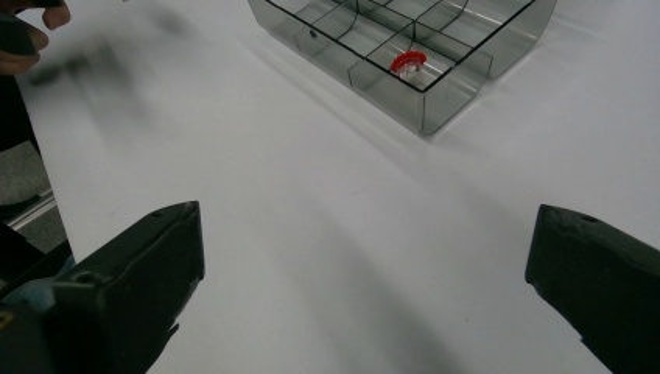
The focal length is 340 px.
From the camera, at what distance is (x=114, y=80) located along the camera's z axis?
313 mm

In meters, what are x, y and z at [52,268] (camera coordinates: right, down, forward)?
(-0.352, 0.104, 0.426)

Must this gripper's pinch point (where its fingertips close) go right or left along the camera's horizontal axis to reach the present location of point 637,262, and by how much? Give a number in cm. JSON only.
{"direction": "right", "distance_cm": 4.8}

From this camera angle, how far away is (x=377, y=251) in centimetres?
18.0

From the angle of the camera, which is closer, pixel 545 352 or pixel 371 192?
pixel 545 352

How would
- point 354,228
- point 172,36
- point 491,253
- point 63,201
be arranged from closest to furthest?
point 491,253 → point 354,228 → point 63,201 → point 172,36

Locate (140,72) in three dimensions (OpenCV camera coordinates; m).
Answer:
(-0.174, -0.106, 0.311)

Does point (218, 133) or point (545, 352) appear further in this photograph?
point (218, 133)

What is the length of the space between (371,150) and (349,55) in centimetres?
5.9

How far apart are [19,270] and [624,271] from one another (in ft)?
2.06

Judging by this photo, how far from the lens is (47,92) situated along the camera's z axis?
1.064 feet

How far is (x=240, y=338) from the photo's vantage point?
0.17m

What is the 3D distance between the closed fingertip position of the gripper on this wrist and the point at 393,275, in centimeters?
7.5

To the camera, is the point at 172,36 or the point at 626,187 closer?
the point at 626,187

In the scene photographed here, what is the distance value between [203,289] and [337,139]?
12.1cm

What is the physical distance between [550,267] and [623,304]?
18 millimetres

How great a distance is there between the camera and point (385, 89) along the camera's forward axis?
199mm

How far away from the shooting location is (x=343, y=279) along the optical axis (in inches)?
6.93

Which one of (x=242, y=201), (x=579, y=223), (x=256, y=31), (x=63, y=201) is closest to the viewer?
(x=579, y=223)

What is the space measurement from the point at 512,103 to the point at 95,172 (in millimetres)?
299

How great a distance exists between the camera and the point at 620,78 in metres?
0.20

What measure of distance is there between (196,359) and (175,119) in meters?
0.18

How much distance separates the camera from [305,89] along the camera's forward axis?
252 millimetres

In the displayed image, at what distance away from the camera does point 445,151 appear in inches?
7.91

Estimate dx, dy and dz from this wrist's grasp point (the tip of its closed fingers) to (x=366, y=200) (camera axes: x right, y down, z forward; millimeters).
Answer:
(13, 1, 84)

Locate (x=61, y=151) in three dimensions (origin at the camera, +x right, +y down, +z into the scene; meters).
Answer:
(-0.221, -0.029, 0.277)

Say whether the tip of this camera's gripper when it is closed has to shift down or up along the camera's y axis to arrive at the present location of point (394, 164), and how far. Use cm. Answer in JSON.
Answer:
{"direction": "up", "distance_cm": 2.0}
